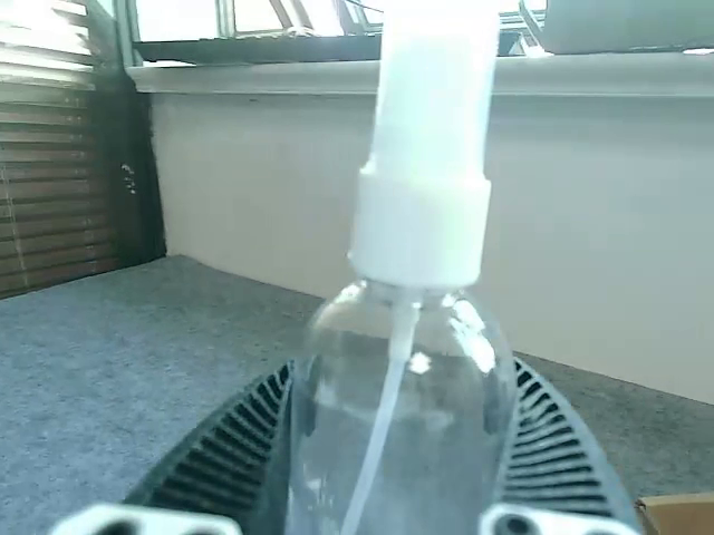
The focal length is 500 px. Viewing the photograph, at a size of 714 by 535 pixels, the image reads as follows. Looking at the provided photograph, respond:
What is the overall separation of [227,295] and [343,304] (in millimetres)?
559

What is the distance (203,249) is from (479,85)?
714 mm

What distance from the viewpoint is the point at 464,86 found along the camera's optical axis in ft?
0.28

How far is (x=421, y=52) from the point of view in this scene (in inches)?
3.24

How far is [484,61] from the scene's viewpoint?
0.09 m

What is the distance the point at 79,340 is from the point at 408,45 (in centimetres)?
53.2

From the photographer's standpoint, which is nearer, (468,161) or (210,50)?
(468,161)

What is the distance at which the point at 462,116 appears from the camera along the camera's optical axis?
8.5 centimetres

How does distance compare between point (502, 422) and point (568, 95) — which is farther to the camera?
point (568, 95)

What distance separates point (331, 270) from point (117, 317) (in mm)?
246

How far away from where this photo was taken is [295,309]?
0.60m

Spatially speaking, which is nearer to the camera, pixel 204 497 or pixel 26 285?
pixel 204 497

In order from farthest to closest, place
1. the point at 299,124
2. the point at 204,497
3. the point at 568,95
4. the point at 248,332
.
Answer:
the point at 299,124 > the point at 248,332 > the point at 568,95 > the point at 204,497

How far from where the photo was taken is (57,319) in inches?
21.89

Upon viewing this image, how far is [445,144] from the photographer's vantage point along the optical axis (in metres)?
0.09

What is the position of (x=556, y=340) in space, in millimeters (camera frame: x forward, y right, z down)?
(481, 177, 69)

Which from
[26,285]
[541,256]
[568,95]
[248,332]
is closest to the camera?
[568,95]

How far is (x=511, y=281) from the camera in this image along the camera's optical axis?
0.49 m

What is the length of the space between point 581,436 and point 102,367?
1.528 feet

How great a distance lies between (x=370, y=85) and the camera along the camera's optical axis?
19.52 inches

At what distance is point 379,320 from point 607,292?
1.332ft

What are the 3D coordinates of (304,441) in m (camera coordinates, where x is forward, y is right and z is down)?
(0.102, -0.014, 0.035)

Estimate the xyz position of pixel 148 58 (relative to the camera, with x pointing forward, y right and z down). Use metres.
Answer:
(0.665, -0.292, -0.276)
